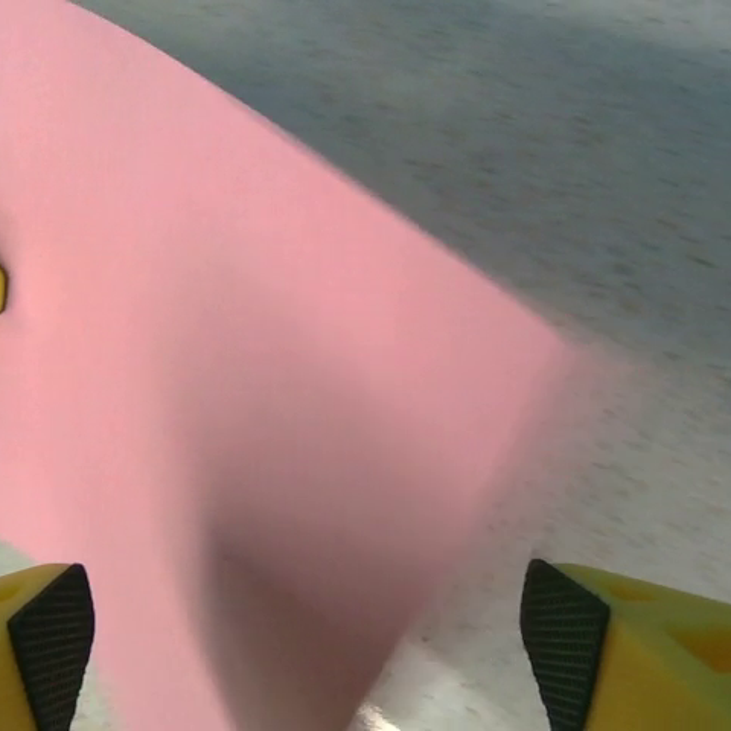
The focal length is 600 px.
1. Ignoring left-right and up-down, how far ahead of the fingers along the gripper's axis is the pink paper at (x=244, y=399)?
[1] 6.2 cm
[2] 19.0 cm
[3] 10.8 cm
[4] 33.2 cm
1
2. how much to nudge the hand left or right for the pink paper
1.5 cm to the left
